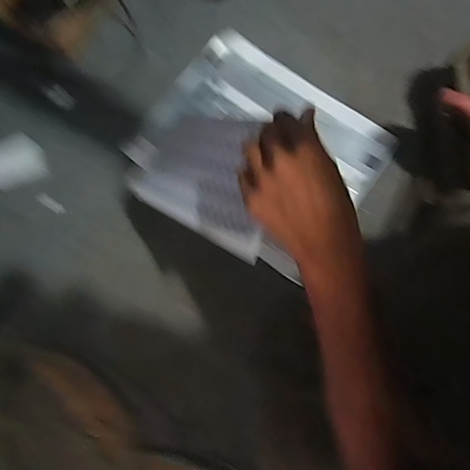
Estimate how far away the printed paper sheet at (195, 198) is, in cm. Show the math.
Opposite edges: (243, 118), (244, 261)
True span ≈ 15.8 cm
Span in pixels = √((244 − 243)² + (261 − 118)²) = 143 px
Focal length ≈ 390 px
Depth = focal length × true span ÷ span in pixels = 390 × 15.8 ÷ 143 = 43.1 cm
